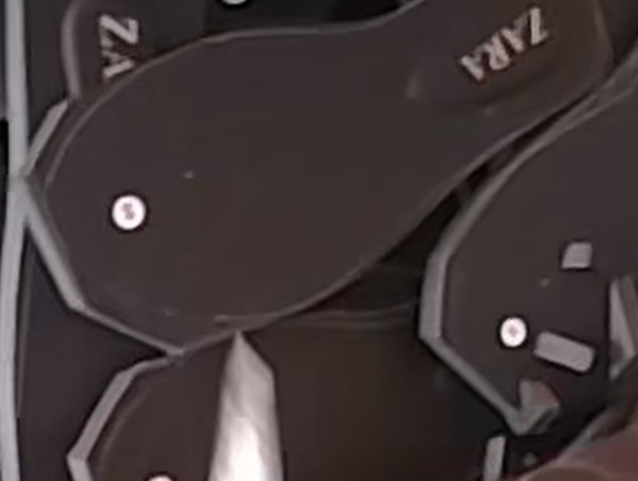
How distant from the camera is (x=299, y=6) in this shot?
0.514 metres

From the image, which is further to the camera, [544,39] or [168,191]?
[544,39]

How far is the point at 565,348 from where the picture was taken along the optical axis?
0.519 m

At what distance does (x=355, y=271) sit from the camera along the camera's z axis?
482 mm

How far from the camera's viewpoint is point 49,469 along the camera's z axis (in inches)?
16.55

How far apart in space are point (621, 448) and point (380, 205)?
0.123m

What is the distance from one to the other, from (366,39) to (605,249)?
141 mm

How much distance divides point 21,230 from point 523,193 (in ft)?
0.691

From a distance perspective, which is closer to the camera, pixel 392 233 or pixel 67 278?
pixel 67 278

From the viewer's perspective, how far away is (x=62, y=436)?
0.422 m

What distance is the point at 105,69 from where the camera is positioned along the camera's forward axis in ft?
1.425

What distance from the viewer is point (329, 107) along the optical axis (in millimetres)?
475

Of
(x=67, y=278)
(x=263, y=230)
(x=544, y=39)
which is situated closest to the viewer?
(x=67, y=278)

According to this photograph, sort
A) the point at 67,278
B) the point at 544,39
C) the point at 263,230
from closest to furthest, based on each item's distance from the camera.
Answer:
the point at 67,278, the point at 263,230, the point at 544,39

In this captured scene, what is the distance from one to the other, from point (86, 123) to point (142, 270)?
0.053 meters

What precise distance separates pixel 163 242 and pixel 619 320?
8.07 inches

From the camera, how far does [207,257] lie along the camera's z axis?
1.466 feet

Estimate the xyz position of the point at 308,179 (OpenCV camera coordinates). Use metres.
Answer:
(-0.004, -0.022, 0.471)

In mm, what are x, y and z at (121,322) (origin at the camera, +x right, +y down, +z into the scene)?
(-66, 28, 429)

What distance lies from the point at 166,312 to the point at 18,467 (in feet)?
0.235

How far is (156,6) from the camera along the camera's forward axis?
1.478ft

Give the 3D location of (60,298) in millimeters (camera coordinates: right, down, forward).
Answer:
(-86, 19, 421)

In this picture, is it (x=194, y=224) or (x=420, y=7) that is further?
(x=420, y=7)
